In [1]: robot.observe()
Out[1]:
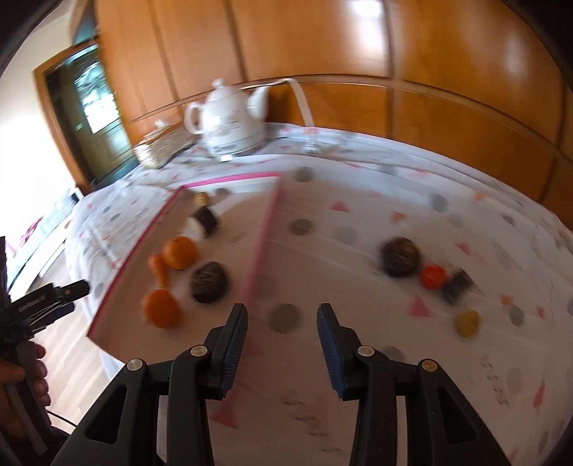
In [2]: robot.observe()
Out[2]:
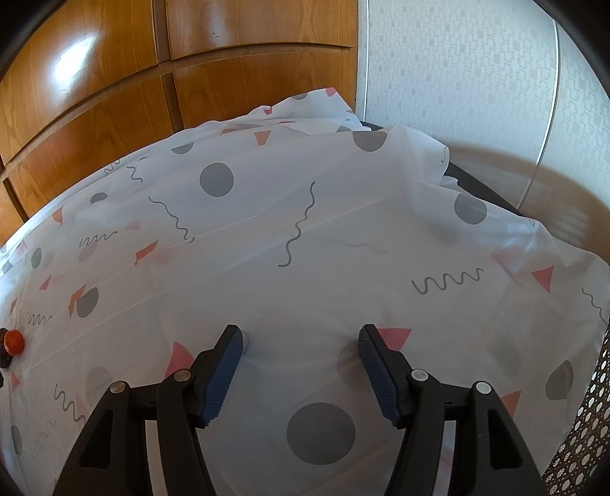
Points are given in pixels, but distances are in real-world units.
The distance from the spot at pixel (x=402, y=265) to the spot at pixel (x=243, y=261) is 111 millimeters.
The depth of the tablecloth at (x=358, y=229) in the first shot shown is 260 millimeters.
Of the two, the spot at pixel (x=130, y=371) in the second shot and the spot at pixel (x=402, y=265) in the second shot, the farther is the spot at pixel (x=402, y=265) in the second shot.
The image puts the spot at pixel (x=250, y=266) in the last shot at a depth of 156 millimeters.
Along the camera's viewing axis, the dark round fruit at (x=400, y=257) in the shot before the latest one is 199 millimeters out.
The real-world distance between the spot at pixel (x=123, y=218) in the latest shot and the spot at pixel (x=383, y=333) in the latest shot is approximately 269 millimeters.
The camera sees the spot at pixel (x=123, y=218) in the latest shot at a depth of 201 millimeters.
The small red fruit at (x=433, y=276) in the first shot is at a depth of 181 millimeters.
